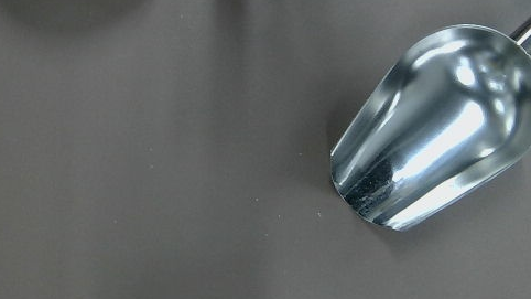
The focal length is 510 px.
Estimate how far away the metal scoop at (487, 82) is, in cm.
32.1
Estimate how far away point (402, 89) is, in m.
0.339
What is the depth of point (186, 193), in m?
0.356
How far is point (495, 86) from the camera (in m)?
0.339
